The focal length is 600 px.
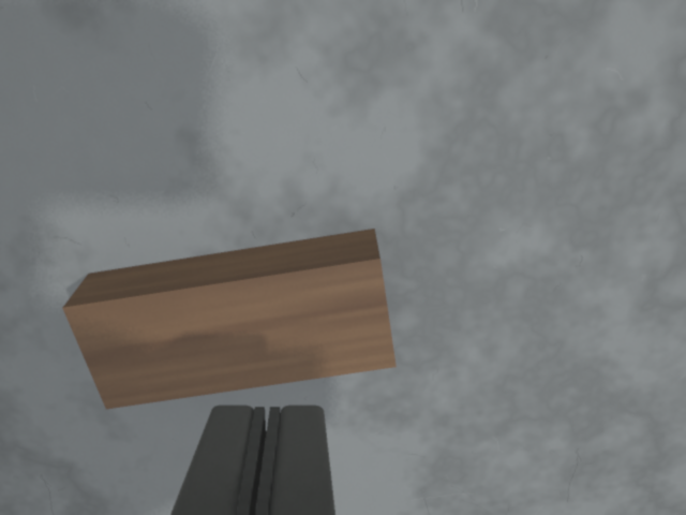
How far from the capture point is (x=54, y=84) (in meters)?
0.126

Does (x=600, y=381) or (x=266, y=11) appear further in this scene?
(x=600, y=381)

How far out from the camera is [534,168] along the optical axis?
0.137 m

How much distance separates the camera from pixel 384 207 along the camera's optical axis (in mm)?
140

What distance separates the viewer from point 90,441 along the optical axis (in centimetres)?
16.9

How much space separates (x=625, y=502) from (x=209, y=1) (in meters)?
0.184

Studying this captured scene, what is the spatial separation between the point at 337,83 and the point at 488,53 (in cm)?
3.2

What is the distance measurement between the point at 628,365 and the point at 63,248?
0.490 ft

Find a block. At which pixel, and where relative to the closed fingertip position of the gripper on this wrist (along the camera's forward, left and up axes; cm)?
(234, 320), offset (3.0, 1.2, 2.0)

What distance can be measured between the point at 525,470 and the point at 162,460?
107 mm

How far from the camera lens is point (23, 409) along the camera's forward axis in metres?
0.164

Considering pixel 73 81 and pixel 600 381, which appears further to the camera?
pixel 600 381

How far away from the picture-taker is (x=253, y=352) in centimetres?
13.8

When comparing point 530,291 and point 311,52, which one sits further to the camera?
point 530,291

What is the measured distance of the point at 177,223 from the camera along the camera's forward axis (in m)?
0.141

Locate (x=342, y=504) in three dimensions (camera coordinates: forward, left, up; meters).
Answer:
(0.183, 0.000, -0.076)

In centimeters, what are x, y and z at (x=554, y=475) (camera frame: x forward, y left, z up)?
(18.0, -6.4, -6.6)

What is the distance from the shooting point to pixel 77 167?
134 mm
